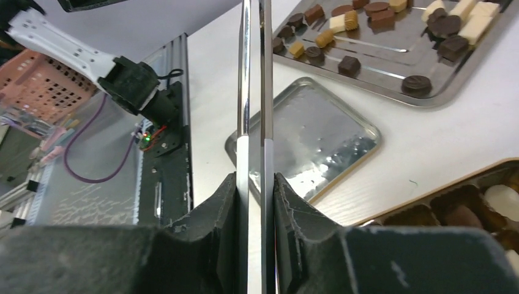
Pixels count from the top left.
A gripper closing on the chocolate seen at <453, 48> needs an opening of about 31 millimetres.
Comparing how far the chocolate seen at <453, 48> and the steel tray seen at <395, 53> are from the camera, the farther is the steel tray.
